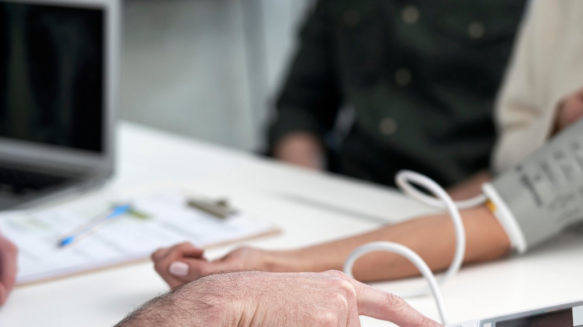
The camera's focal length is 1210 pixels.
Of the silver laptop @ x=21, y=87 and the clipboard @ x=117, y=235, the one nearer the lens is the clipboard.
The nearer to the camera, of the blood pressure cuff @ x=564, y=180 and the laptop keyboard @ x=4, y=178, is the blood pressure cuff.
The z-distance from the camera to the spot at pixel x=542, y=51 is 147 centimetres.
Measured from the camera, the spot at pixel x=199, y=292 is 97 centimetres away.
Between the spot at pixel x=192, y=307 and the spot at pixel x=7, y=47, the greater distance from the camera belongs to the spot at pixel x=7, y=47.
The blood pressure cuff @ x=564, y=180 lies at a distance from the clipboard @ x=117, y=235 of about 46 centimetres.
